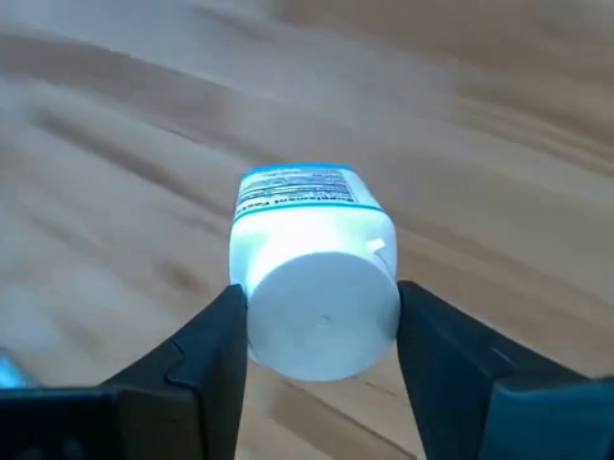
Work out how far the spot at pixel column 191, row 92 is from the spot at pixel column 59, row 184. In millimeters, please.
188 mm
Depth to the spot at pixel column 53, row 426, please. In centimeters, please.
3.3 cm
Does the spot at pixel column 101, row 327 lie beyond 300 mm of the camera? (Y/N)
Y
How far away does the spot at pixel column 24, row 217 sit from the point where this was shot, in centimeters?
41.6 cm
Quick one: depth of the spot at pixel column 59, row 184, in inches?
14.7 in
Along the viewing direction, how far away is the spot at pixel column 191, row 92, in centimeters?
27.9 cm
